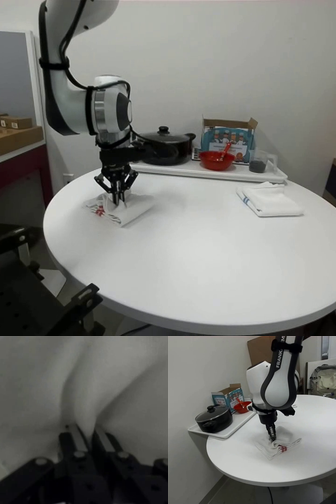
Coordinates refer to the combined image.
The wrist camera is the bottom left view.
camera distance: point (56,358) less than point (39,469)? Answer yes or no. no
How far is point (3,393) from where the picture was taken? A rough figure will do. 0.16 metres
Is the gap between the camera and point (145,422) smaller than 0.078 metres? Answer yes or no. no
What distance is point (10,397) from the camera at? A rough figure will do. 0.16 metres
Find the distance between point (117,431) and the camera. A rough figure will do. 0.17 metres
